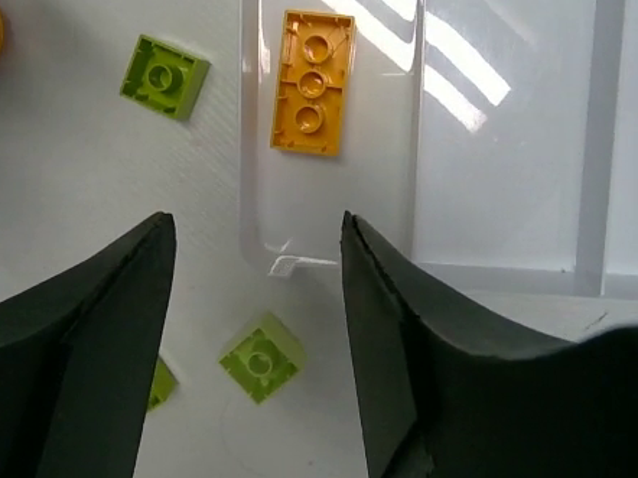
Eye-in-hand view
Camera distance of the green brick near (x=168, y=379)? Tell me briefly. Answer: Looks like 31.0 cm.
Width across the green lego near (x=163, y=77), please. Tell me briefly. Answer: Probably around 3.6 cm.
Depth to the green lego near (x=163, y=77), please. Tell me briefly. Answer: 28.3 cm, roughly.
